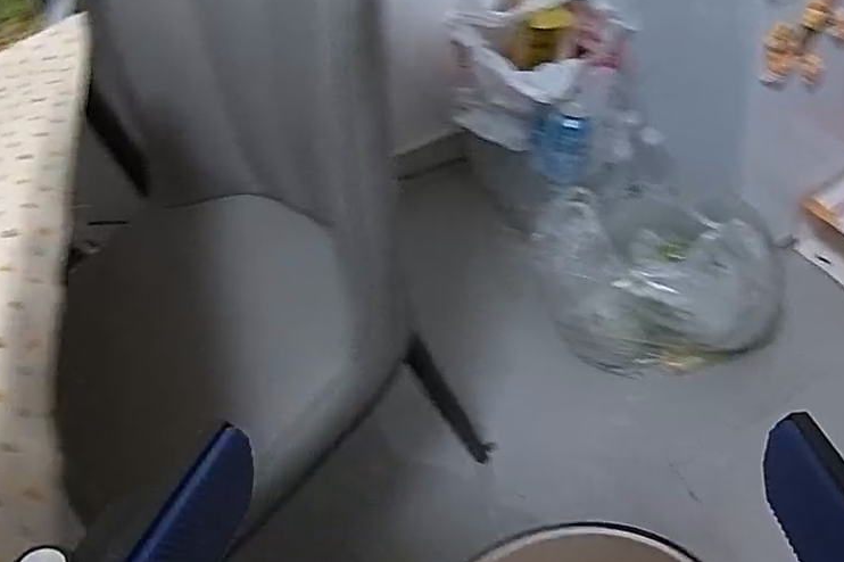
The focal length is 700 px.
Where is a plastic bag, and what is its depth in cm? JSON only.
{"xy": [647, 275], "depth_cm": 94.7}
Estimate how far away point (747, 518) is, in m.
0.847
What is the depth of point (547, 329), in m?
1.135
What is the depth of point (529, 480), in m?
0.946
